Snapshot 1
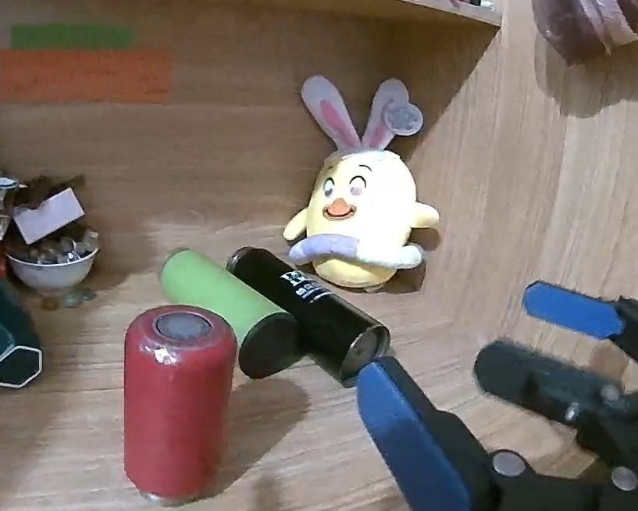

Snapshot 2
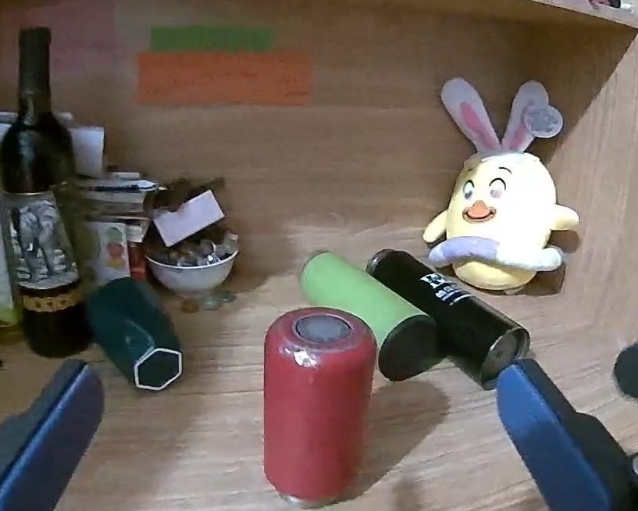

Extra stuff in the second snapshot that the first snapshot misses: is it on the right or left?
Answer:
Left
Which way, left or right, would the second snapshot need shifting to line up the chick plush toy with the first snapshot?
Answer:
Left
